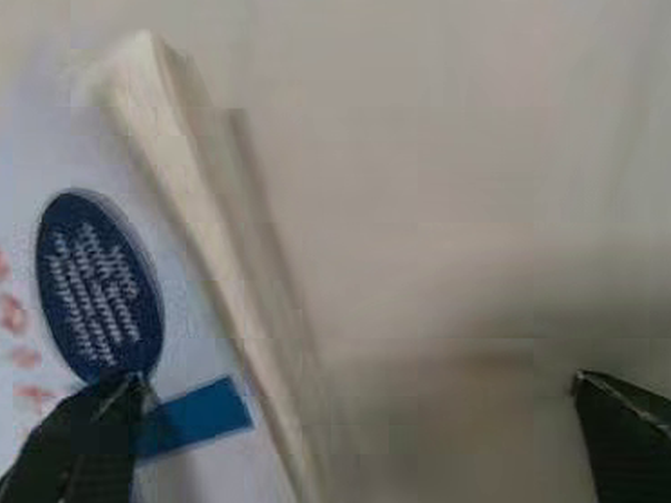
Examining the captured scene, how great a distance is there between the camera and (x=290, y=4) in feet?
0.39

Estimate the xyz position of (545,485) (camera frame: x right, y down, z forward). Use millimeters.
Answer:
(29, 32, 99)

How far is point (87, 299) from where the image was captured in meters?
0.11

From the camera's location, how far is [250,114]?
118mm

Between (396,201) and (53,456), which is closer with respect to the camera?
(53,456)

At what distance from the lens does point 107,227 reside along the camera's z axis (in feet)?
0.34

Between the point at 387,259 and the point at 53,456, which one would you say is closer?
the point at 53,456

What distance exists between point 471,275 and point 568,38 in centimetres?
3.5

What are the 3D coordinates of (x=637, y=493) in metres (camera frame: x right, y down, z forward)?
(0.036, 0.029, 0.086)

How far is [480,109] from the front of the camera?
10.6 cm

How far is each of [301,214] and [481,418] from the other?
0.04 m

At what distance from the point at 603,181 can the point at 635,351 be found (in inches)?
0.91

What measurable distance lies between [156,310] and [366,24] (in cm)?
5.3

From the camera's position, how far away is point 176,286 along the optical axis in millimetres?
98

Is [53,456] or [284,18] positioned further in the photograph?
[284,18]

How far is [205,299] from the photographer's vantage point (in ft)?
0.32

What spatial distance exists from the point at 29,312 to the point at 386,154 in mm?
64

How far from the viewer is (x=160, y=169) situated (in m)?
0.10

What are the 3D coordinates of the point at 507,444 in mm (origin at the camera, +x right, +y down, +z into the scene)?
(24, 27, 102)

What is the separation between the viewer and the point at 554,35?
0.10 m

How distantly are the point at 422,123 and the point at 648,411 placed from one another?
0.05 m
